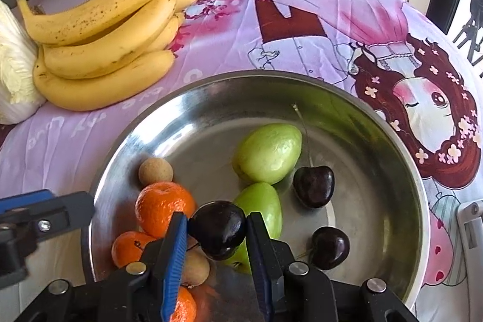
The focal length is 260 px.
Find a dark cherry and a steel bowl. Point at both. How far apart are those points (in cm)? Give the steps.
Dark cherry: at (218, 229), depth ~ 11.7 cm
Steel bowl: at (396, 144), depth ~ 15.2 cm
Difference across the image ~ 13.3 cm
Depth difference = 15.2 - 11.7 = 3.5 cm
Distance = sqrt(difference across the image**2 + depth difference**2) = sqrt(13.3**2 + 3.5**2) = 13.8 cm
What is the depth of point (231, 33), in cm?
29.5
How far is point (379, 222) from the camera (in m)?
0.153
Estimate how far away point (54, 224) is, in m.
0.104
